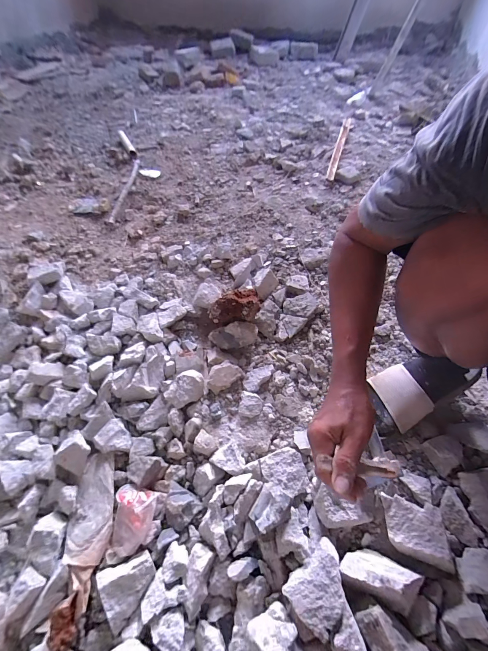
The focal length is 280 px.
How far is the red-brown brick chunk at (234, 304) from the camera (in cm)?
66.2
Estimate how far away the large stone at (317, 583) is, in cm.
38.7
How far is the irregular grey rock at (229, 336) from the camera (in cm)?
65.3
